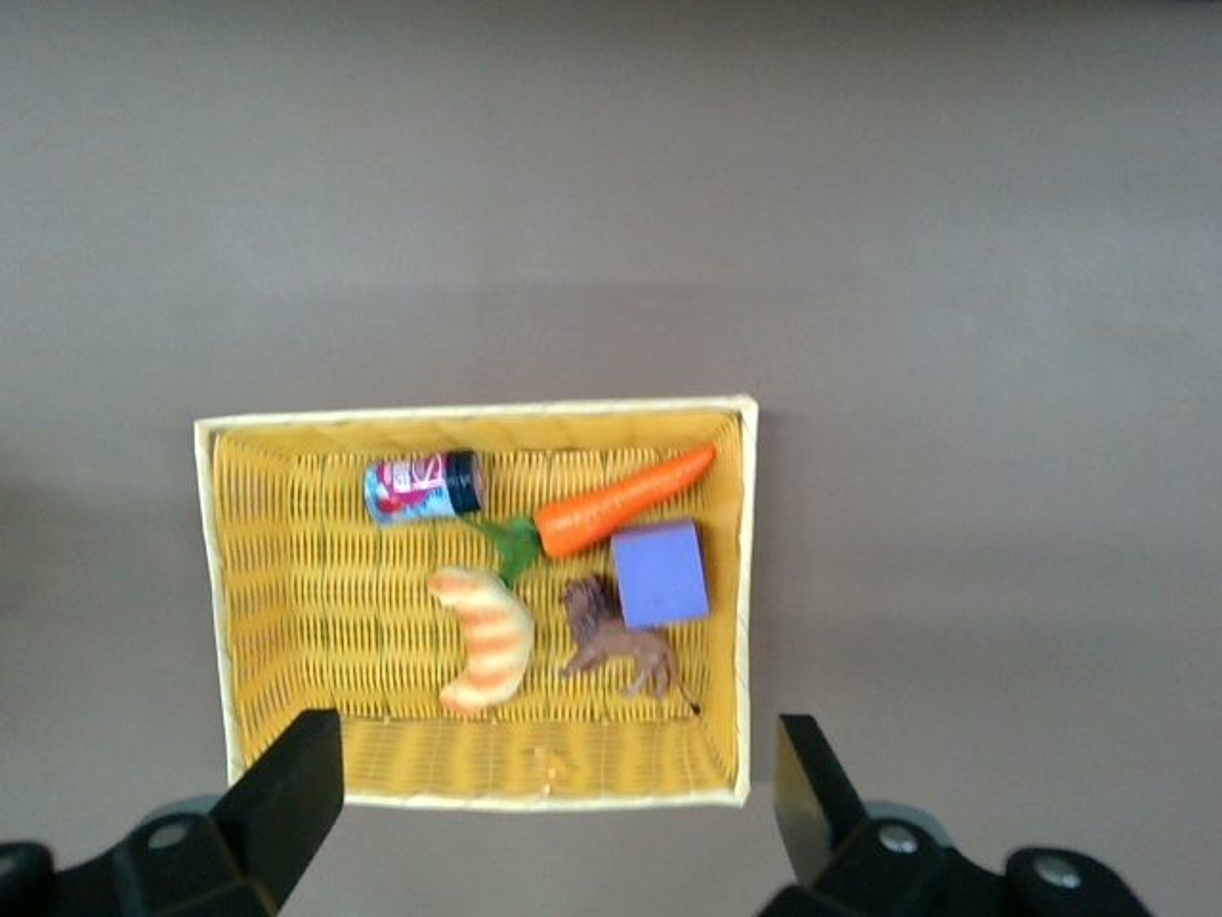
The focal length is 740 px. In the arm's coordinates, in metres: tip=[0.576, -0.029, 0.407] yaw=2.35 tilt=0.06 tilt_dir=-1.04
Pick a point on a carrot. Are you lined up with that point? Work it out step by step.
Carrot: pixel (575, 524)
Going straight down, the gripper lands at: (624, 494)
Error right in the picture ≈ -0.034 m
Error up in the picture ≈ -0.021 m
Picture right, in the arm's axes = (cos(yaw), sin(yaw)) = (cos(2.35), sin(2.35)) = (-0.703, 0.711)
Picture up, in the arm's axes = (-sin(yaw), cos(yaw)) = (-0.711, -0.703)
Move = error right × picture right + error up × picture up = -0.034 × (-0.703, 0.711) + (-0.021) × (-0.711, -0.703) = (0.039, -0.009) m
New position = tip + move = (0.576, -0.029) + (0.039, -0.009) = (0.615, -0.038) m
Distance to move = √(0.039² + (-0.009)²) = 0.040 m
Lined up (within 0.02 m)? 0.040 ≥ 0.02, so no
